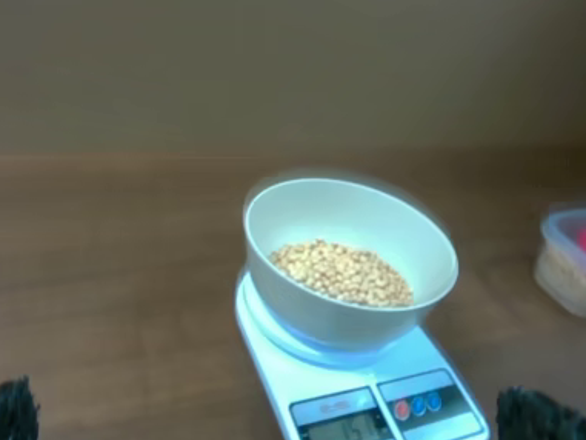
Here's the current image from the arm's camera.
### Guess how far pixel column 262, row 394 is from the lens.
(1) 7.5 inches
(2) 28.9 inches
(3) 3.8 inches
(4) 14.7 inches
(4)

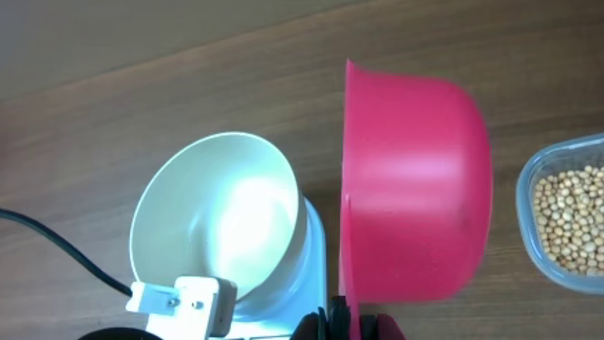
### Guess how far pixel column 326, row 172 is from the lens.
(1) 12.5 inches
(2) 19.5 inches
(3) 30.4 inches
(2)

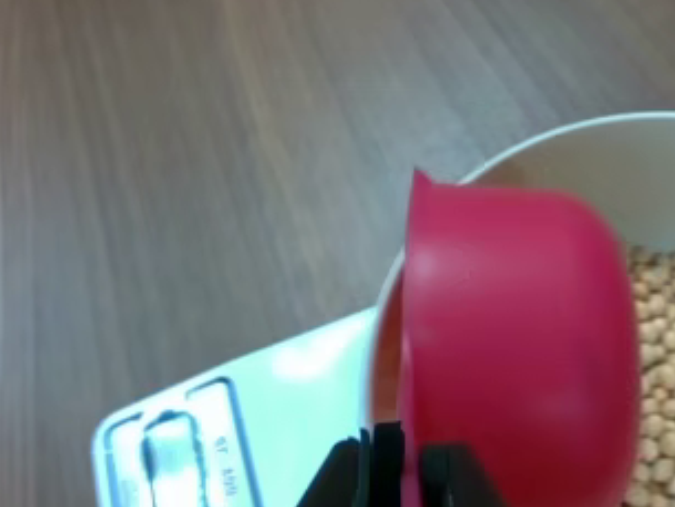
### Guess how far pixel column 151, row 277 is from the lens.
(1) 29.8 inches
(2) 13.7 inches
(2)

